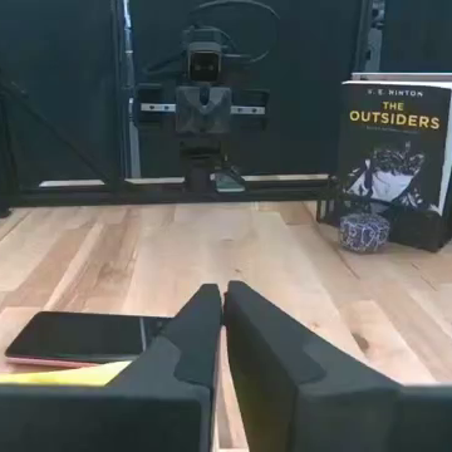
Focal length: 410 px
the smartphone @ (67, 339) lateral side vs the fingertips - Left.
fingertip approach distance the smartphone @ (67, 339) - 21 cm.
